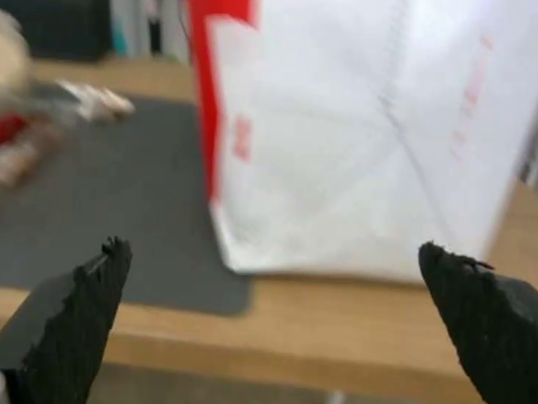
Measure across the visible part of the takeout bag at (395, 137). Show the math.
Real size ≈ 23.2 cm
Endpoints: (203, 137), (528, 137)
Size in pixels = 528 - 203 = 325 px
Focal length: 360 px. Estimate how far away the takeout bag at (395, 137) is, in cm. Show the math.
Depth = focal length × real size / size in pixels = 360 × 23.2 / 325 = 25.7 cm
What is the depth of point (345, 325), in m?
0.26
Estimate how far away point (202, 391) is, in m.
1.12
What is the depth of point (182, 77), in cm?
69.6
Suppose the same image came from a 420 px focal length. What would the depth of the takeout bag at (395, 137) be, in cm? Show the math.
Depth = focal length × real size / size in pixels = 420 × 23.2 / 325 = 30.0 cm
